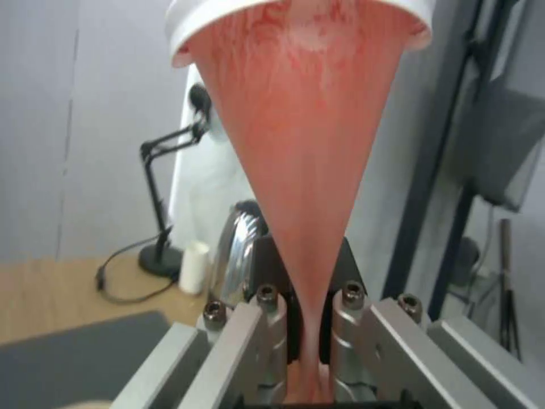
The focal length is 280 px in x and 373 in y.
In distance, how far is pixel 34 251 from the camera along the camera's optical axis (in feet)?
3.230

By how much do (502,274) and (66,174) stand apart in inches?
104.14

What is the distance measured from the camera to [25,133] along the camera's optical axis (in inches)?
35.06

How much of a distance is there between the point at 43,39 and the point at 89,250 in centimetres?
57.1

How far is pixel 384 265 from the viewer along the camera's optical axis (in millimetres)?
770

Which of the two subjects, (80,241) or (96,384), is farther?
(80,241)

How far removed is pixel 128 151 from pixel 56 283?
53.4cm

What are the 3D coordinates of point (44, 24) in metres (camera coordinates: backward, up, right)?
(-0.844, 0.430, -0.712)

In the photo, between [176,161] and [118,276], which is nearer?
[118,276]

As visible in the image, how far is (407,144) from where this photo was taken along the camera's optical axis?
0.712 metres

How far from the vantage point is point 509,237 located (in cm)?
201.1

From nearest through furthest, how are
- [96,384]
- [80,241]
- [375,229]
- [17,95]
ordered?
[96,384] < [375,229] < [17,95] < [80,241]

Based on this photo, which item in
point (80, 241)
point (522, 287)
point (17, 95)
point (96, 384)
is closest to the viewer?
point (96, 384)

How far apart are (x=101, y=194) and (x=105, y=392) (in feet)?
2.541

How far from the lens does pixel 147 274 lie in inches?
31.26

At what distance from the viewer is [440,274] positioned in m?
1.039

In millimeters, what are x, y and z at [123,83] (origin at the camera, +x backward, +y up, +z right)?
(-1013, 349, -559)

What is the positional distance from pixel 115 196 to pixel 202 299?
1.937 ft

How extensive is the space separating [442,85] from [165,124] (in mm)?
981

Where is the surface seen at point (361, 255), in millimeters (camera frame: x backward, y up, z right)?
(-699, -87, 219)

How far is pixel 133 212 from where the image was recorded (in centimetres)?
115.1

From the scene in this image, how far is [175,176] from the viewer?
3.966 ft

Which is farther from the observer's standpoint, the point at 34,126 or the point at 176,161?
the point at 176,161
